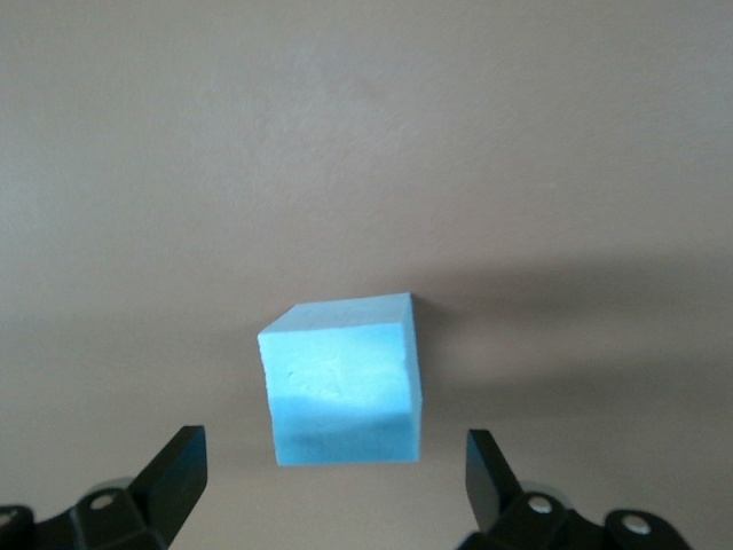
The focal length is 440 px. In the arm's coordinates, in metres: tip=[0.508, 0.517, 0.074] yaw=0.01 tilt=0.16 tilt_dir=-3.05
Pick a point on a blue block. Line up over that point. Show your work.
Blue block: at (339, 360)
Spot straight below the gripper: (344, 428)
Gap right in the image ≈ -0.002 m
Gap up in the image ≈ 0.027 m
Image right, in the arm's axes = (cos(yaw), sin(yaw)) = (cos(0.01), sin(0.01)) = (1.000, 0.010)
Image up, in the arm's axes = (-sin(yaw), cos(yaw)) = (-0.010, 1.000)
Move = gap right × image right + gap up × image up = -0.002 × (1.000, 0.010) + 0.027 × (-0.010, 1.000) = (-0.002, 0.027) m
Target = tip + move = (0.508, 0.517) + (-0.002, 0.027) = (0.506, 0.544) m
Distance to move = √((-0.002)² + 0.027²) = 0.027 m
Lined up before moving (within 0.02 m)? 0.027 ≥ 0.02, so no
